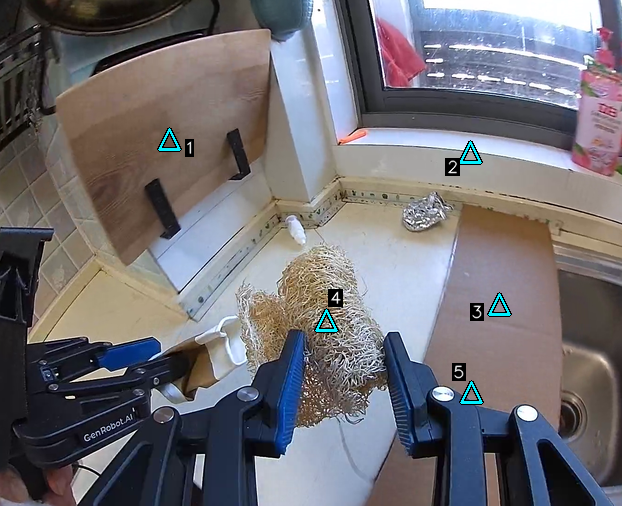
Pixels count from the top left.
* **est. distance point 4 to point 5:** 283 mm
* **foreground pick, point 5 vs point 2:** Point 5
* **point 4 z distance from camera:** 125 mm
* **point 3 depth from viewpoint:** 368 mm
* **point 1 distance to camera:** 373 mm
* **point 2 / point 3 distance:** 302 mm
